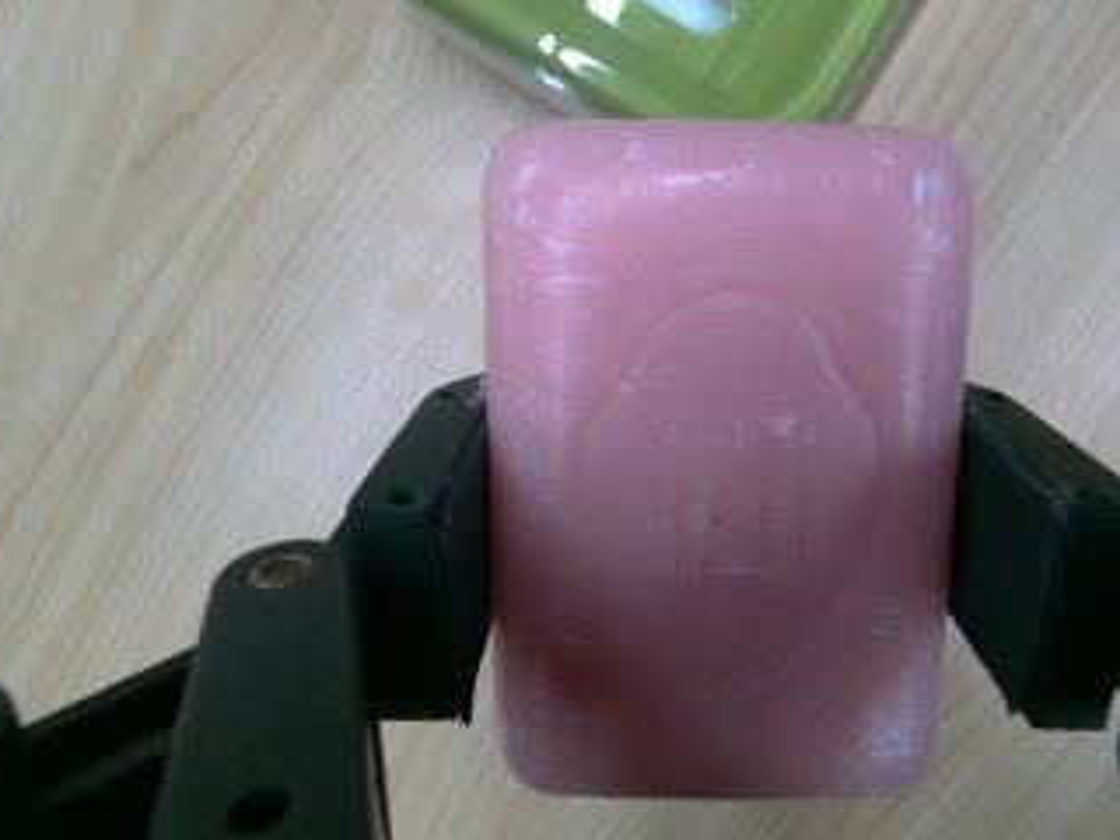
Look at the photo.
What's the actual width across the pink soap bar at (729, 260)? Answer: 4.8 cm
